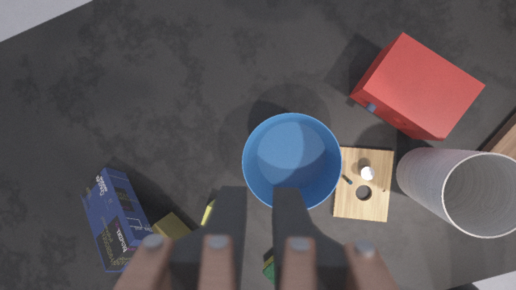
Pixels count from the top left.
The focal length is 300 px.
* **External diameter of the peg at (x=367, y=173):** 0.7 inches
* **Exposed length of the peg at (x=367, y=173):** 0.9 inches
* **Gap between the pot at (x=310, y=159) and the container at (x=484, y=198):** 3.4 inches
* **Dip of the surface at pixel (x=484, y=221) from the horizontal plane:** 89°
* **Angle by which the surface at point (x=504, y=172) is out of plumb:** 1°
